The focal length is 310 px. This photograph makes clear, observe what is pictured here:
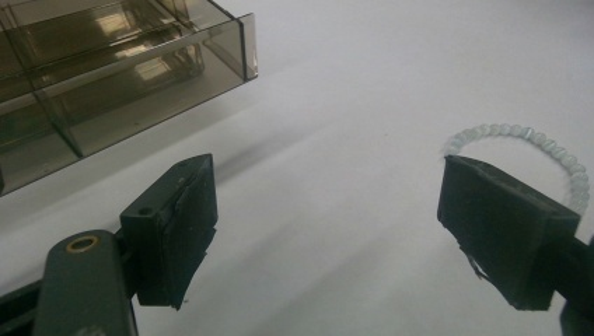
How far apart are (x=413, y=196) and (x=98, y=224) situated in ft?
0.458

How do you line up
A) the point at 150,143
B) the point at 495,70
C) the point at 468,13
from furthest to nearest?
the point at 468,13 → the point at 495,70 → the point at 150,143

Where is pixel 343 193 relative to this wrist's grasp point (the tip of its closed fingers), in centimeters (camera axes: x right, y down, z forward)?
(1.2, 1.0, 2.9)

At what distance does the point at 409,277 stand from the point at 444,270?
0.015m

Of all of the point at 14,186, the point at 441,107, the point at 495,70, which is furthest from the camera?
the point at 495,70

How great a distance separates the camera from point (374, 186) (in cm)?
14.3

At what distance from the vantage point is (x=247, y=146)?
0.523 ft

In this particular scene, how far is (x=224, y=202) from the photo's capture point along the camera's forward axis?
137 mm

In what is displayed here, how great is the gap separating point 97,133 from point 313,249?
9.1 cm

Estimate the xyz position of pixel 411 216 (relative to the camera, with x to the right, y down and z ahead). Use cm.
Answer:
(5.0, 2.1, 13.3)

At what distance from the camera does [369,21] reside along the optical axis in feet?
0.824

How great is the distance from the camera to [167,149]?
0.157 metres

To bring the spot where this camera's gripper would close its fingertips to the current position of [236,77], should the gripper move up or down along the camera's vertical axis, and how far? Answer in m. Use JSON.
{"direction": "up", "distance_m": 0.042}

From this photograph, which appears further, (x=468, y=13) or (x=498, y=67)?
(x=468, y=13)

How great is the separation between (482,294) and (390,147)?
78 mm

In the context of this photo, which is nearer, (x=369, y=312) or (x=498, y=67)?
(x=369, y=312)

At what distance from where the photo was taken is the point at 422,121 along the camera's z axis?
0.173 meters

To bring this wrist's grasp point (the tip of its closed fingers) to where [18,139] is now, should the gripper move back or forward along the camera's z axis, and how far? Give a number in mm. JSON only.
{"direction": "back", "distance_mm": 20}

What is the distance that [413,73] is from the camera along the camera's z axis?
0.666ft

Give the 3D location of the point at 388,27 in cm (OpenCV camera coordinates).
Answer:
(7.4, -11.4, 24.5)

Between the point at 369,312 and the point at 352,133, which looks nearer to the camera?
the point at 369,312

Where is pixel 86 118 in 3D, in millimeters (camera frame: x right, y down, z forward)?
(-71, -17, 101)

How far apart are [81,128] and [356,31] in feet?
0.672

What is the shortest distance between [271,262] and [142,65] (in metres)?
0.085

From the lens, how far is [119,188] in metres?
0.142

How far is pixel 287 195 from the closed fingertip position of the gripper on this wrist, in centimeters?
3.3

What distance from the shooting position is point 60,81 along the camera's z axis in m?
0.090
